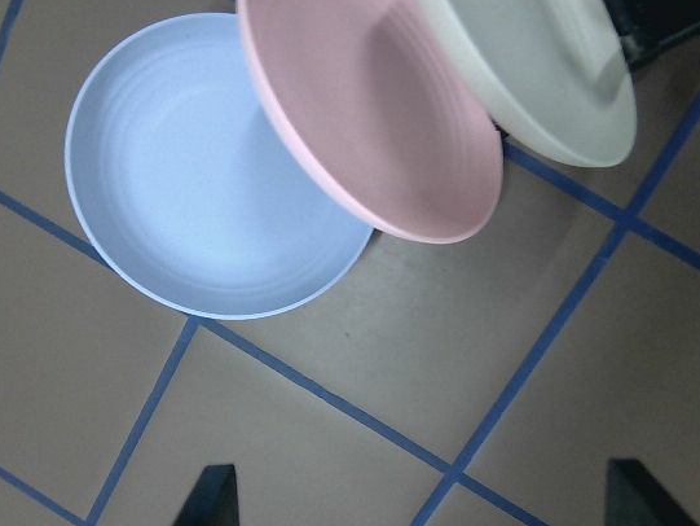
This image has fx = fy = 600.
In this image, the depth of pixel (698, 480) is roughly 0.45 m.
The range offset of pixel (475, 417) beyond pixel (613, 57) is 0.09 m.
The z-distance from the camera to pixel (397, 360) is 0.47 m.
The scene depth at pixel (509, 325) is 0.45 m.
Pixel (613, 57) lies at a distance from pixel (661, 33) of about 0.03 m.
